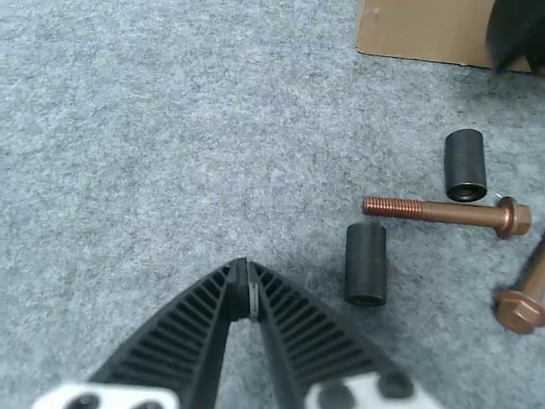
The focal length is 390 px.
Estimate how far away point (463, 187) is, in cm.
15.7
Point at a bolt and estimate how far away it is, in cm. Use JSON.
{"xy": [444, 212], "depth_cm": 14.9}
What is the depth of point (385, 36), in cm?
18.2
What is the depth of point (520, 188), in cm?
17.0
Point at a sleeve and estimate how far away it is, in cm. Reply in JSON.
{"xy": [365, 264], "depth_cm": 13.8}
